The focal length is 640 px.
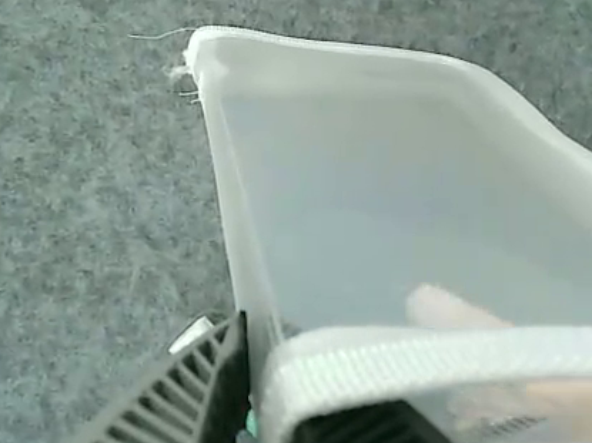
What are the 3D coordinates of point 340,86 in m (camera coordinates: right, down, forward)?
(0.019, -0.057, 0.277)

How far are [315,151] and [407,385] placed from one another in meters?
0.174

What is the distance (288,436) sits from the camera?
0.340 ft

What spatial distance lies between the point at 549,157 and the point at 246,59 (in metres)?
0.135

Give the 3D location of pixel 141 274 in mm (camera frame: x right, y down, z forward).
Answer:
(-62, 21, 259)

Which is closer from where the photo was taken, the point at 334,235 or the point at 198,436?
the point at 198,436

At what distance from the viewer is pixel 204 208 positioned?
26.4cm

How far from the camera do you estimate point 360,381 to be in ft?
0.330

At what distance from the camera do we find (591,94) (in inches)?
11.07

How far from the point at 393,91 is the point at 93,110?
0.407 ft

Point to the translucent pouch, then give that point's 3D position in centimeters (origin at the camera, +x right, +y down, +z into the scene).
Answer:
(407,190), at (4.7, -1.3, 27.0)

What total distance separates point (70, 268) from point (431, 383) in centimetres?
19.0

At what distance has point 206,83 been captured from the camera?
10.51 inches

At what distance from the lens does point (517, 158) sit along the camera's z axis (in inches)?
11.02

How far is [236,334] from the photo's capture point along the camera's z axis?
0.131 m

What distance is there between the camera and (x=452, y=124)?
28.3 centimetres

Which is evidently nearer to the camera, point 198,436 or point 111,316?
point 198,436
